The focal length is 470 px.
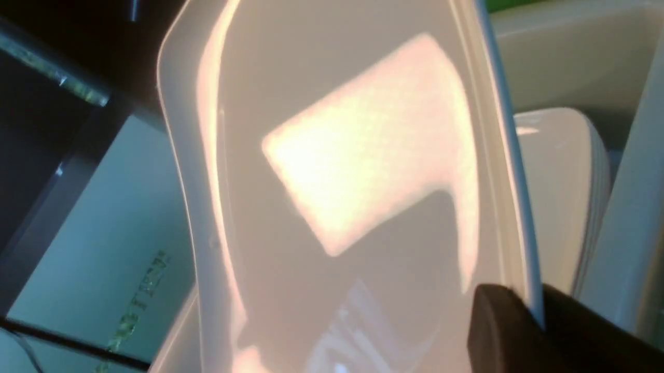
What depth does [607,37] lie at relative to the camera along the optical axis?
315mm

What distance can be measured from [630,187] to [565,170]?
12.0 cm

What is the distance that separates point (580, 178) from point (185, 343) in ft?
1.30

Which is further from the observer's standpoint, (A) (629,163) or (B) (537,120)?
(B) (537,120)

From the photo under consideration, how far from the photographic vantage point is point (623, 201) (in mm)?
237

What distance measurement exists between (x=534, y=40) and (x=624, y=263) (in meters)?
0.20

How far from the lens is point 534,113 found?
1.297ft

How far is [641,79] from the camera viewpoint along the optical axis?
1.070 ft

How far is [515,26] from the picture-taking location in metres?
0.36

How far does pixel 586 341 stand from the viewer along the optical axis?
3.11 inches

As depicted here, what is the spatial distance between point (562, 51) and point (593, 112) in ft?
0.20

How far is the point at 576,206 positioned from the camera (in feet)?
1.10

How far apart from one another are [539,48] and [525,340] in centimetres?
33.1

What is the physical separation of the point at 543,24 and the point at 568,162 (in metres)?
0.10

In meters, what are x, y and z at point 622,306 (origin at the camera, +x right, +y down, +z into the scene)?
(0.127, 0.050, 0.214)

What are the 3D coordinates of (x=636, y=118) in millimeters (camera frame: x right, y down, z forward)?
(160, -42, 256)

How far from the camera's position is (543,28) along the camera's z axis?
1.124ft

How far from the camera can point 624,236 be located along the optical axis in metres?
0.23

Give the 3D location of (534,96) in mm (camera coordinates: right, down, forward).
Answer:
(162, -83, 399)
